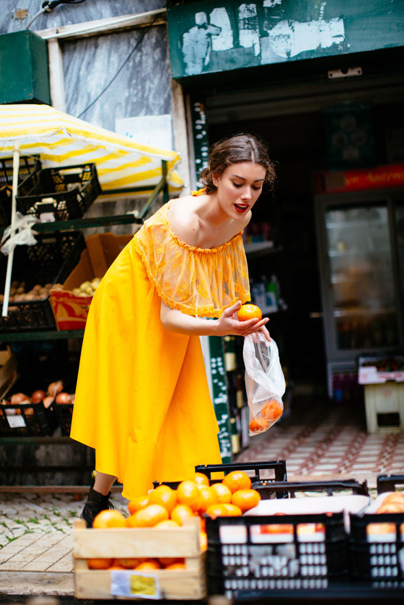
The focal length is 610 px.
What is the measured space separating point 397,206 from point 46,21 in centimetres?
516

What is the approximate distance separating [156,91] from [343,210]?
14.1ft

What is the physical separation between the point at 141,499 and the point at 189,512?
32cm

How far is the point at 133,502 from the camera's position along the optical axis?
7.82 ft

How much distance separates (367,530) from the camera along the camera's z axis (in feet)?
6.02

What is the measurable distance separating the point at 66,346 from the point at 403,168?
508 cm

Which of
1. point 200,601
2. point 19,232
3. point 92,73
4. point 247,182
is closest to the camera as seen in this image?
point 200,601

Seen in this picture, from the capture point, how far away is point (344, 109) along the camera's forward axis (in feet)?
20.7

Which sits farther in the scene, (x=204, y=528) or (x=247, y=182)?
(x=247, y=182)

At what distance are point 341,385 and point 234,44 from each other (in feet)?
16.2

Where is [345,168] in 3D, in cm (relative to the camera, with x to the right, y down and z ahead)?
(168, -157, 711)

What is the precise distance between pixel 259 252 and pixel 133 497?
425 centimetres

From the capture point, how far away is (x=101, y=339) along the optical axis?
3.12m

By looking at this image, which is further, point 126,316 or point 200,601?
point 126,316

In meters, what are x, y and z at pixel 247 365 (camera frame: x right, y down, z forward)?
(0.21, 0.28, 2.76)

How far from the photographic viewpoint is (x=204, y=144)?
4.76 m

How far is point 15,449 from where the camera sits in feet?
16.4

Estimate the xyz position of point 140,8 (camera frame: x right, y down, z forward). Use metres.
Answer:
(-0.48, -2.30, 4.73)

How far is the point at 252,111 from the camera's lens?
5758 millimetres

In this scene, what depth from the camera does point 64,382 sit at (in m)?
4.79

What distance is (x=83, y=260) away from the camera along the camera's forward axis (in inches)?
184

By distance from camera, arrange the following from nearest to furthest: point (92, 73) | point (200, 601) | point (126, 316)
point (200, 601)
point (126, 316)
point (92, 73)

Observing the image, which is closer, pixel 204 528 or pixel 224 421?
pixel 204 528
